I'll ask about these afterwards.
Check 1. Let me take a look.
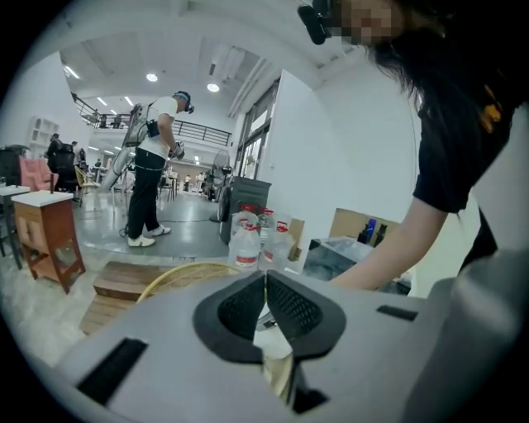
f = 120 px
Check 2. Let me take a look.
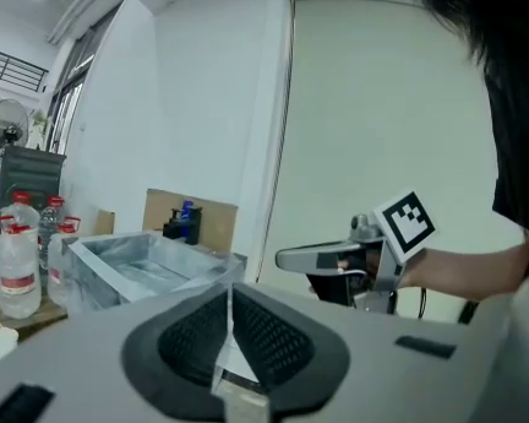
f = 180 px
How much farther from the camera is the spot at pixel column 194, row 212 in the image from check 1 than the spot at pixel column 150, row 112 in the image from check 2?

159 centimetres

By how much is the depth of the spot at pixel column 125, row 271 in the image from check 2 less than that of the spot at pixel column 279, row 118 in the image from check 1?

150 centimetres

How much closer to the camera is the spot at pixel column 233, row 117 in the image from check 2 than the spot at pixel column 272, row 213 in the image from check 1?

66 centimetres

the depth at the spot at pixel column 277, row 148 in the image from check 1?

about 206 centimetres

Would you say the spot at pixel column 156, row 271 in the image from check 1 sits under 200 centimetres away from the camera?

yes

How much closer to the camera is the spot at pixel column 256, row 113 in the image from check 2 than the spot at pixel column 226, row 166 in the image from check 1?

156 centimetres

